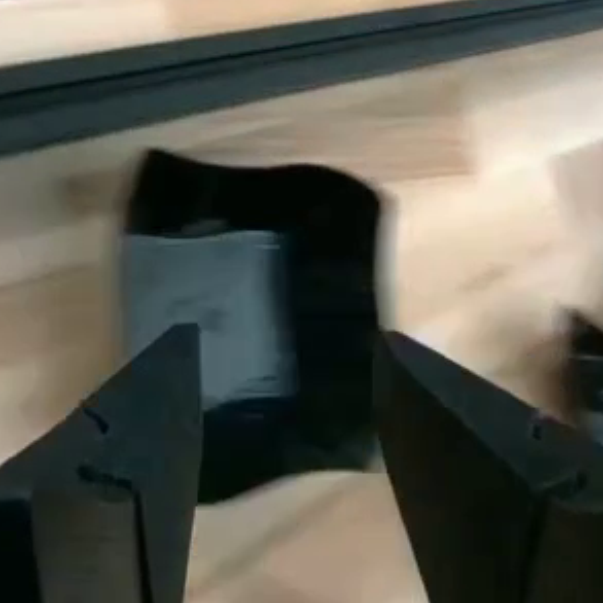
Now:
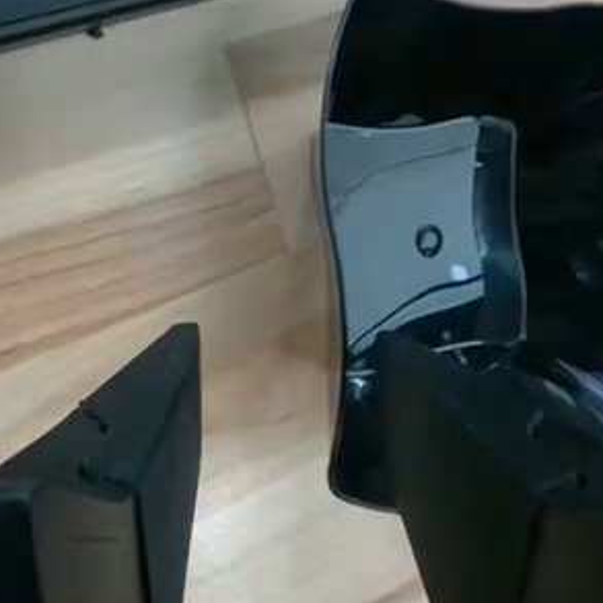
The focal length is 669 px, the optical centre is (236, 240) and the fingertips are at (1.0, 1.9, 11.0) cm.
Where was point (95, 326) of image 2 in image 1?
out of view
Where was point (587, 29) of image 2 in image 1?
[305, 180]
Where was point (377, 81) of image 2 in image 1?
[165, 209]
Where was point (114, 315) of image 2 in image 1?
out of view
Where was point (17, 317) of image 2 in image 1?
out of view
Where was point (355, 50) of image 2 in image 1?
[147, 189]
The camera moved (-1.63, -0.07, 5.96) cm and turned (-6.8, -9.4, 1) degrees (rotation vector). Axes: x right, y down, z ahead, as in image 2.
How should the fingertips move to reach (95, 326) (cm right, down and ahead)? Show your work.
In image 1: out of view, so can't triangulate
Estimated depth: about 12.4 cm
Right of the camera = (x - centre x) * depth / focal length = (95 - 236) * 12.4 / 669 = -2.6 cm
Down from the camera = (y - centre y) * depth / focal length = (326 - 240) * 12.4 / 669 = 1.6 cm
From the fingertips = (right, down, depth) - fingertips = (-2.6, 1.6, 12.4) - (1.0, 1.9, 11.0) = (-3.6, -0.3, 1.4) cm
Between the fingers? maybe
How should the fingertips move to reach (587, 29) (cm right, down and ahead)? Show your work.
In image 1: (305, 180)
Lens distortion: small
With the camera's turn undone = (305, 180) rotated by (6.8, 9.4, -1) degrees = (420, 93)
Shift in x = 420 - 587 = -167 px
Pixels from centre = 420 - 236 = 184 px
Depth = (focal length * move right - pixels from centre * move ahead) / shift = (669 * (-1.63) - 184 * 5.96) / (-167) = (-1090.47 - 1096.64) / (-167) = -2187.11 / (-167) = 13.1 cm
Right of the camera = (x - centre x) * depth / focal length = (587 - 236) * 13.1 / 669 = 6.9 cm
Down from the camera = (y - centre y) * depth / focal length = (29 - 240) * 13.1 / 669 = -4.1 cm
From the fingertips = (right, down, depth) - fingertips = (6.9, -4.1, 13.1) - (1.0, 1.9, 11.0) = (5.9, -6.0, 2.1) cm
Between the fingers? no
